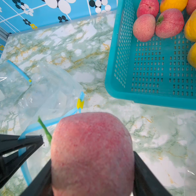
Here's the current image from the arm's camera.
how far up or down should you move the gripper, in its own frame, to line up on the pink peach near x=92, y=149 in cm? Count down as positive.
-3.2
What is the remaining forward travel for the fingers to reach the teal basket near x=148, y=101 in cm?
10.8
What's the sideways correction so the jaws line up with the teal basket near x=148, y=101 in cm? Count right as positive.
10.1
